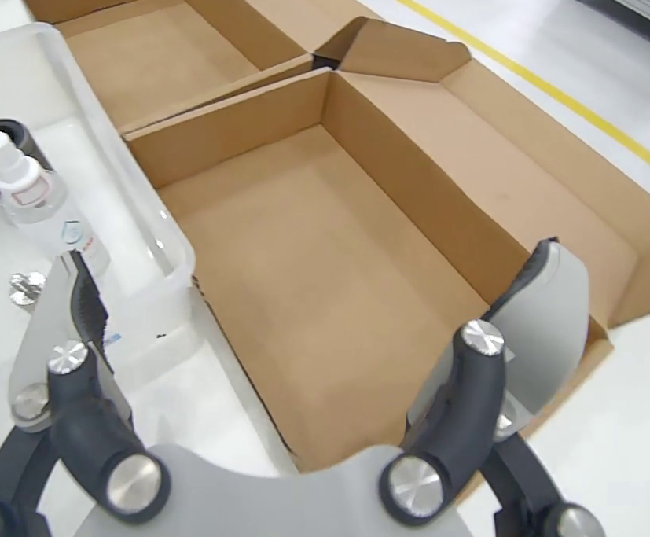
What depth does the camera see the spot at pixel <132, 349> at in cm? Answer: 26.3 cm
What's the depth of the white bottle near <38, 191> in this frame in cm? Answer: 20.7 cm
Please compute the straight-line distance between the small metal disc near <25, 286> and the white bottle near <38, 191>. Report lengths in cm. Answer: 7.1 cm
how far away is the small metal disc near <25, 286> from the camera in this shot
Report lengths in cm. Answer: 23.4 cm
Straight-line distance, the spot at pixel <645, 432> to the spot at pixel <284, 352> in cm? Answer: 29.6 cm
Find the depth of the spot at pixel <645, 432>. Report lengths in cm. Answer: 31.3 cm
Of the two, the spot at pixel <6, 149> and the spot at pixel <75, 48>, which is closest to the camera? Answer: The spot at pixel <6, 149>
